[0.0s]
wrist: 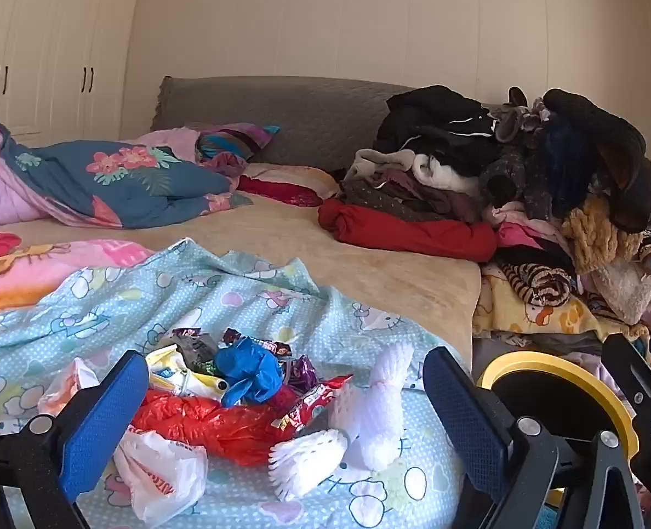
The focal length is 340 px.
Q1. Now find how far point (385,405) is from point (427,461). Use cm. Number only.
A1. 8

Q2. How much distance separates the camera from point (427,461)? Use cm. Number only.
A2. 28

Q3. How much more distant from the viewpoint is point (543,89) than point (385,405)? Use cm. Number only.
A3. 105

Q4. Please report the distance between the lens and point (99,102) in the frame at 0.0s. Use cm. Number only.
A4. 216

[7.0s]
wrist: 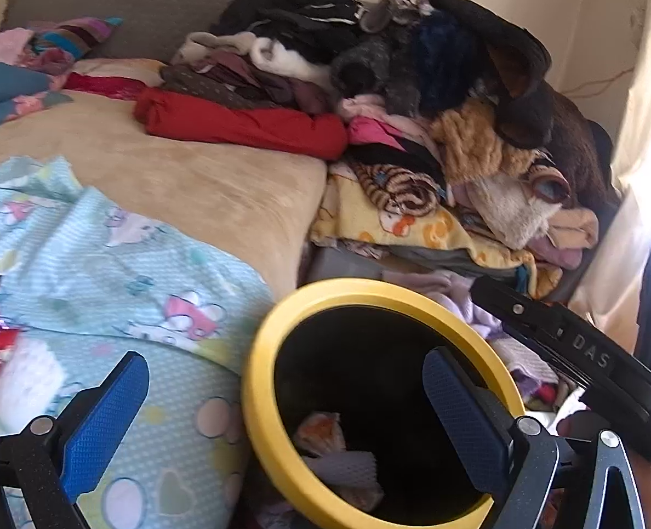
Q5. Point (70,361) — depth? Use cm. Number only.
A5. 19

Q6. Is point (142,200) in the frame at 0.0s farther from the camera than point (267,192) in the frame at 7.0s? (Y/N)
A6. Y

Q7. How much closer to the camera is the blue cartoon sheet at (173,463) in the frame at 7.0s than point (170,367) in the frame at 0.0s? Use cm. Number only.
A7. 10

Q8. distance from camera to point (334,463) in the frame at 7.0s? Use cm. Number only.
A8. 37

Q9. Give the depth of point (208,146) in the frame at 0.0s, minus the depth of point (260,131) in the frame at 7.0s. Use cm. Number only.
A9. 81

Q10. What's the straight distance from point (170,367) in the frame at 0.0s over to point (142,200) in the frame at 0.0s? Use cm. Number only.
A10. 69

